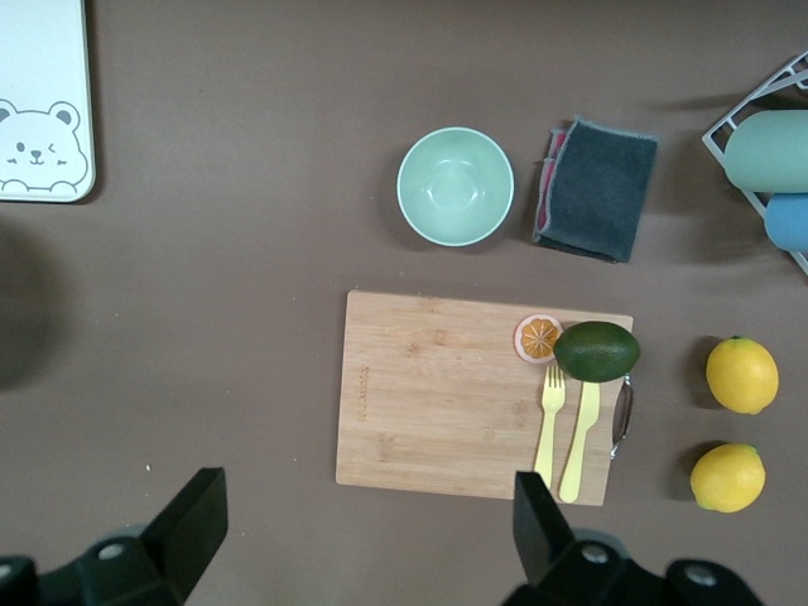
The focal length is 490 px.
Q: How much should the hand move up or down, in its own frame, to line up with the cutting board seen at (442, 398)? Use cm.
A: Down 9.7 cm.
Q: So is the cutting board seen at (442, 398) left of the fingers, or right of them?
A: Right.
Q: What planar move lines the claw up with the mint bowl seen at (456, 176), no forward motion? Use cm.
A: Right 6.9 cm; up 15.7 cm.
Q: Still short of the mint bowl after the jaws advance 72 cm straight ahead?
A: No.
